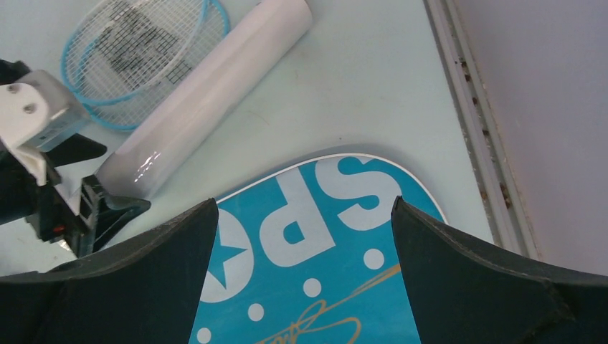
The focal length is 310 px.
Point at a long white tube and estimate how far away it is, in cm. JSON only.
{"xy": [161, 143], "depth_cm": 35.1}
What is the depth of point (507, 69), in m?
0.355
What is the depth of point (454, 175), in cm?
35.4
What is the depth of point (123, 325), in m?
0.074
